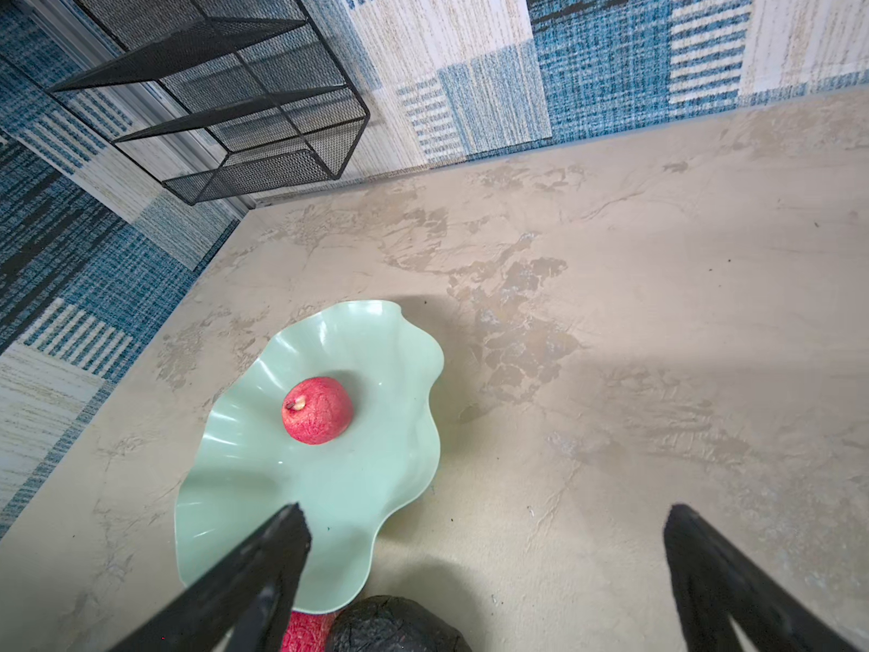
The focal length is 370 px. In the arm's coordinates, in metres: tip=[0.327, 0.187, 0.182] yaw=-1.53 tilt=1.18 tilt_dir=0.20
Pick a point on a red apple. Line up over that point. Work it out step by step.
Red apple: at (315, 406)
Where the gripper would land: (582, 591)
Gap right in the image ≈ -0.193 m
Gap up in the image ≈ 0.124 m
Image right, in the arm's axes = (cos(yaw), sin(yaw)) = (cos(-1.53), sin(-1.53)) = (0.041, -0.999)
Image up, in the arm's axes = (-sin(yaw), cos(yaw)) = (0.999, 0.041)
Move = gap right × image right + gap up × image up = -0.193 × (0.041, -0.999) + 0.124 × (0.999, 0.041) = (0.116, 0.198) m
Target = tip + move = (0.327, 0.187) + (0.116, 0.198) = (0.443, 0.385) m
Length of the move = √(0.116² + 0.198²) = 0.229 m
Lined up before moving (within 0.02 m)? 0.229 ≥ 0.02, so no
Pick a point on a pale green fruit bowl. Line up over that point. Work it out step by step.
Pale green fruit bowl: at (352, 478)
Where the gripper would land: (582, 591)
Gap right in the image ≈ -0.178 m
Gap up in the image ≈ 0.079 m
Image right, in the arm's axes = (cos(yaw), sin(yaw)) = (cos(-1.53), sin(-1.53)) = (0.041, -0.999)
Image up, in the arm's axes = (-sin(yaw), cos(yaw)) = (0.999, 0.041)
Move = gap right × image right + gap up × image up = -0.178 × (0.041, -0.999) + 0.079 × (0.999, 0.041) = (0.072, 0.181) m
Target = tip + move = (0.327, 0.187) + (0.072, 0.181) = (0.399, 0.368) m
Length of the move = √(0.072² + 0.181²) = 0.195 m
Lined up before moving (within 0.02 m)? 0.195 ≥ 0.02, so no
